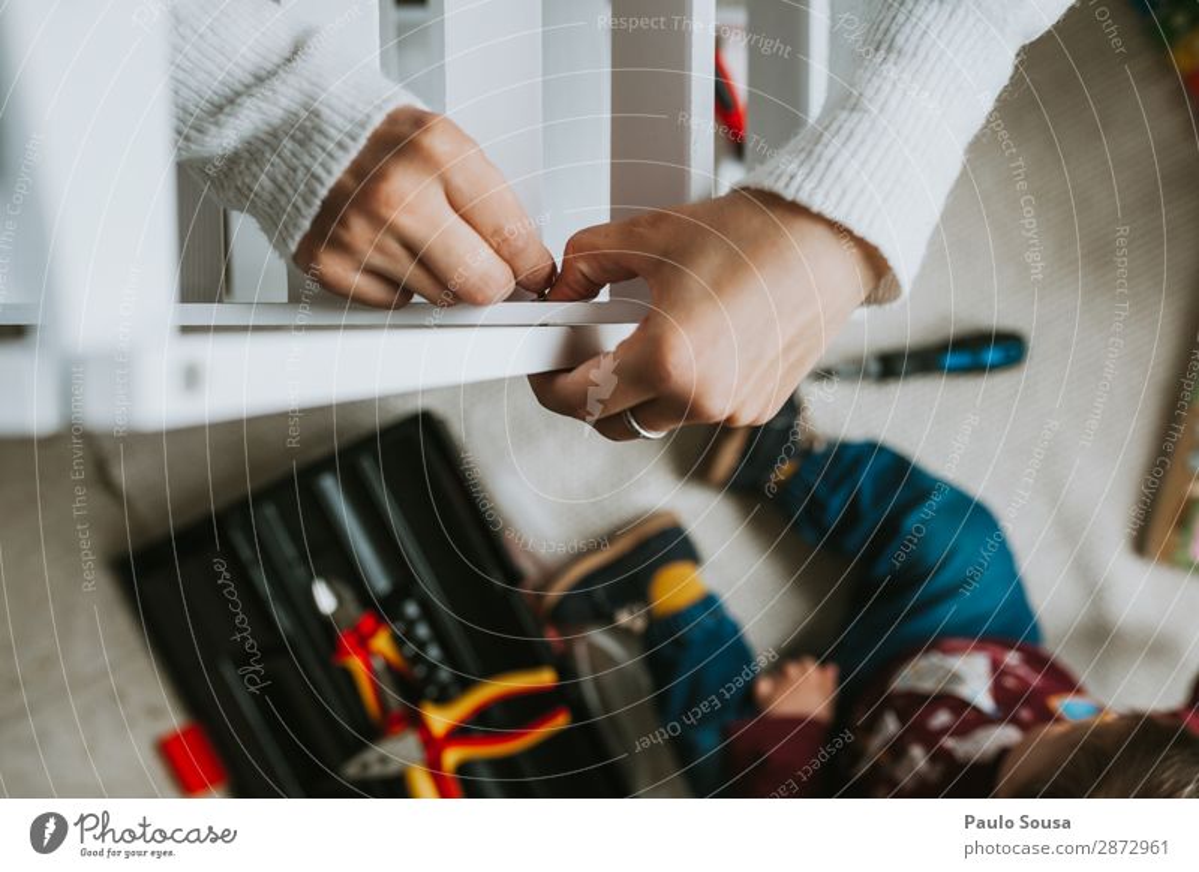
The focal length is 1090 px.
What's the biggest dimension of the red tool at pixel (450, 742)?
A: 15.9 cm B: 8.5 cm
A
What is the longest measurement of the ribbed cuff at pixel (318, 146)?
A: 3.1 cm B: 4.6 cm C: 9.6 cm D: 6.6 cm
C
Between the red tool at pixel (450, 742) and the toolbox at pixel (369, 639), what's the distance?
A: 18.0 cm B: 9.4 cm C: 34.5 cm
B
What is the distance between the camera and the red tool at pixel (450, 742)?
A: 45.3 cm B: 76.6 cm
B
